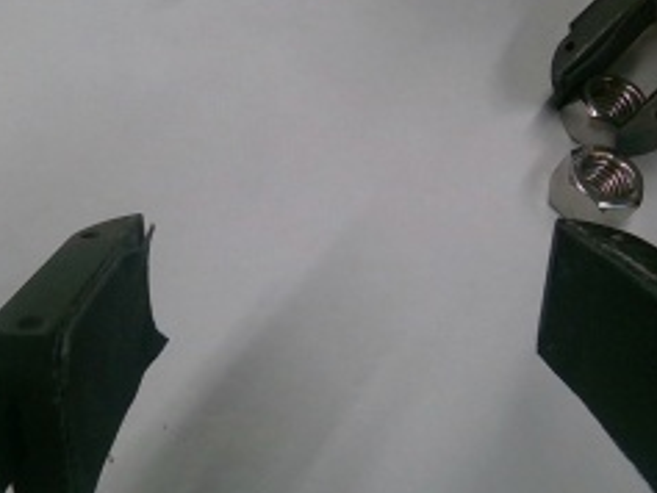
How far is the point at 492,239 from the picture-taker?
16.8 cm

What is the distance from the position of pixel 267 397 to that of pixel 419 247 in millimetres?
58

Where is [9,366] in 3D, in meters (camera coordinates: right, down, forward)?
(-0.037, 0.014, 0.067)

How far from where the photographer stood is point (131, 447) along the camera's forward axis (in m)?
0.125

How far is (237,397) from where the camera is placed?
135 millimetres

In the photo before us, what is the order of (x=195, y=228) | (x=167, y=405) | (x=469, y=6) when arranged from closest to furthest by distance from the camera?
(x=167, y=405)
(x=195, y=228)
(x=469, y=6)

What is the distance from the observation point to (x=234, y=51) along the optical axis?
187 mm

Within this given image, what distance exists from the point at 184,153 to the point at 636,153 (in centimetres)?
13.0

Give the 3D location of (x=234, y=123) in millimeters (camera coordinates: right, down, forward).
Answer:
(-28, -36, 173)

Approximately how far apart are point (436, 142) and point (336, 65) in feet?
0.133

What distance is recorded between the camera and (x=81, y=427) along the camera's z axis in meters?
0.073

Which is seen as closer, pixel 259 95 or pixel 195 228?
pixel 195 228

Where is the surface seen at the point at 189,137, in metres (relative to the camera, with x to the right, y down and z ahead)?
(-0.039, -0.031, 0.168)

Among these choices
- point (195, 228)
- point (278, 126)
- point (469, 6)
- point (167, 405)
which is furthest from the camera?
point (469, 6)

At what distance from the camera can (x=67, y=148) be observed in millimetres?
159

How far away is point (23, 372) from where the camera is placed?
2.63 inches

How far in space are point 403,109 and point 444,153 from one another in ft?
0.064

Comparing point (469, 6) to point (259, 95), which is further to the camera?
point (469, 6)

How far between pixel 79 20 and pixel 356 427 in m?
0.147

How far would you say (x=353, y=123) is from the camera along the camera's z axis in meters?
0.181

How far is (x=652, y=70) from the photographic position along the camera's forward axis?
215 millimetres

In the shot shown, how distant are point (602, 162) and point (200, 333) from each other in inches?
4.61

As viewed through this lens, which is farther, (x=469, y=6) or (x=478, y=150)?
(x=469, y=6)
